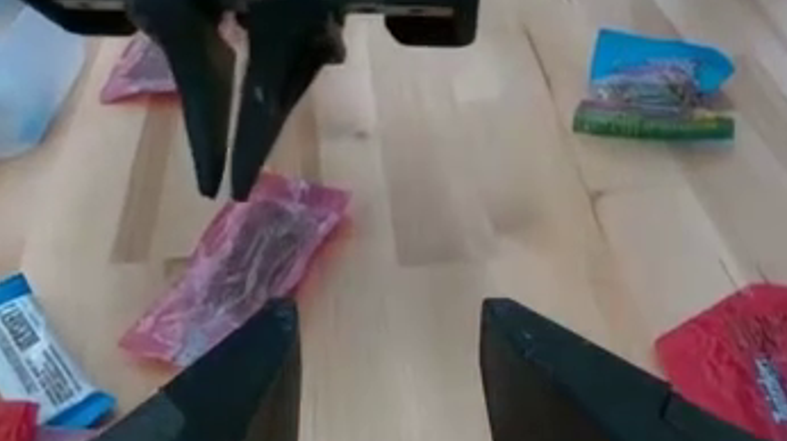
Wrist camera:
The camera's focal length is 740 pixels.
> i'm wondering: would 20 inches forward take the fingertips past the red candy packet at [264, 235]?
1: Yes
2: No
1
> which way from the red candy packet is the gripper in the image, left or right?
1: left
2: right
2
